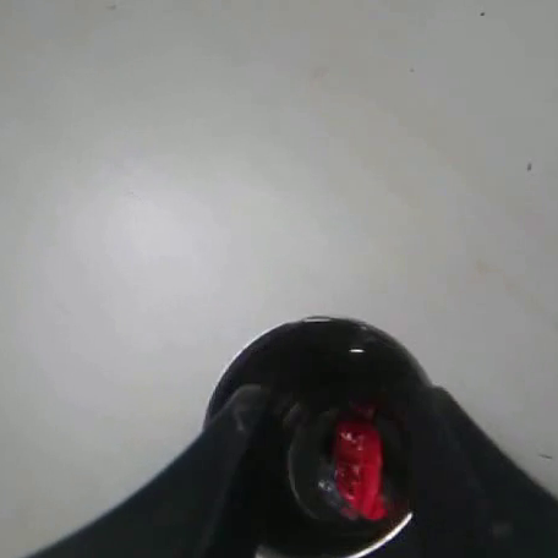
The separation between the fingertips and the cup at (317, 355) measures 6.1 centimetres.
